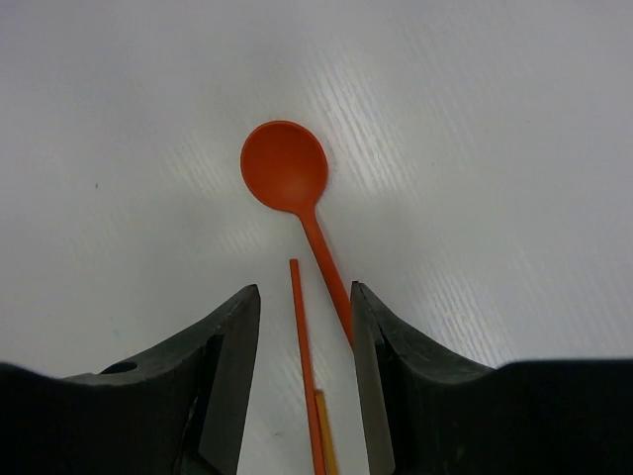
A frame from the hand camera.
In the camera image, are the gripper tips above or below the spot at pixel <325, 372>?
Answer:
above
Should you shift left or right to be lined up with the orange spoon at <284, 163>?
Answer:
left
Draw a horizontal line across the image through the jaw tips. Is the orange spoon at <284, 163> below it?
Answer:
no
